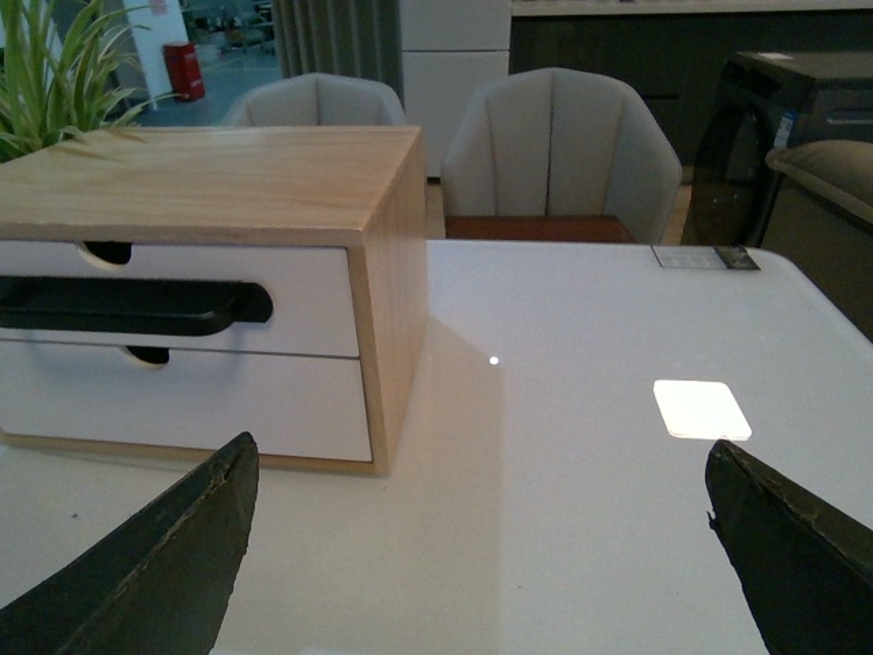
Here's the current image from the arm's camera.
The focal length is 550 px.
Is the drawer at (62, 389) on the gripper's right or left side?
left
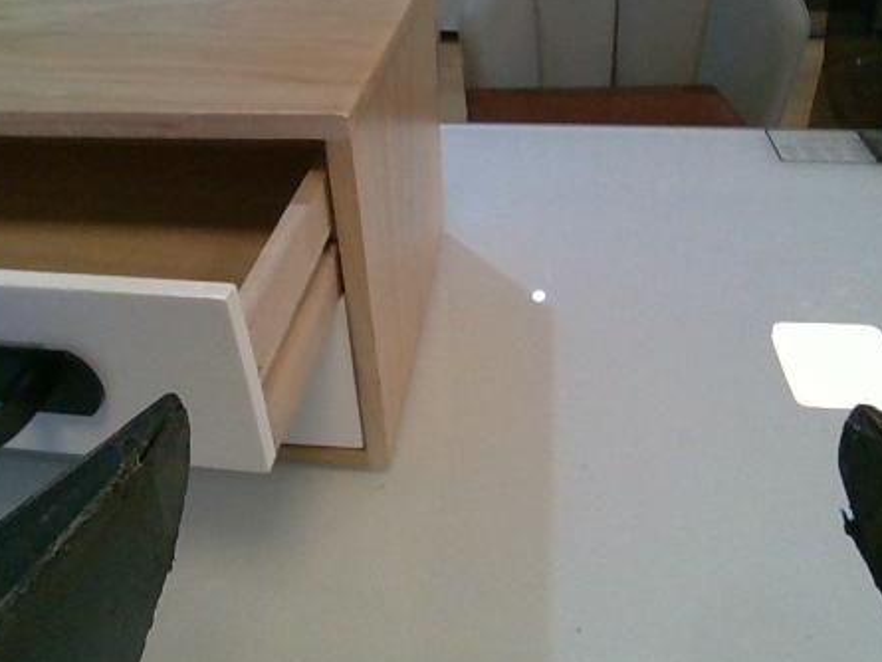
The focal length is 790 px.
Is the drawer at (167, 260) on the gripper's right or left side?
left
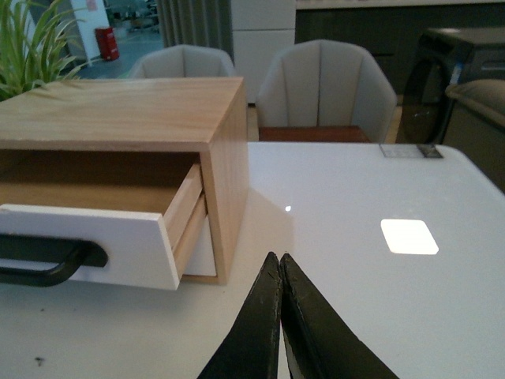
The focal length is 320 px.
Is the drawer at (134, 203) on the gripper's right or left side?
left
